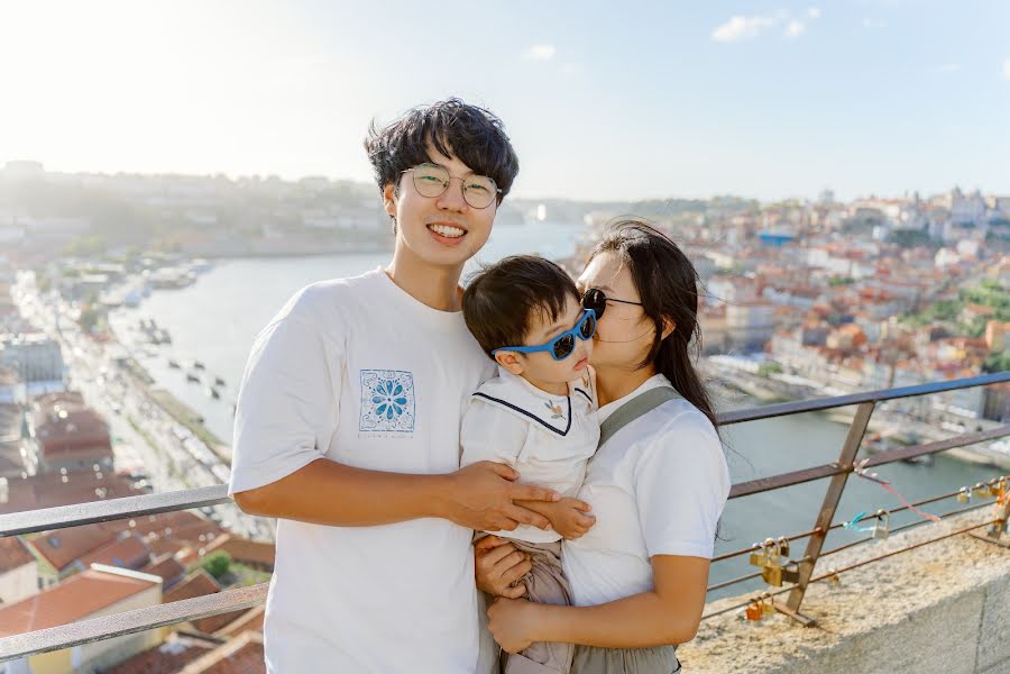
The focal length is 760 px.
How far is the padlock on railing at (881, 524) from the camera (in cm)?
204.1
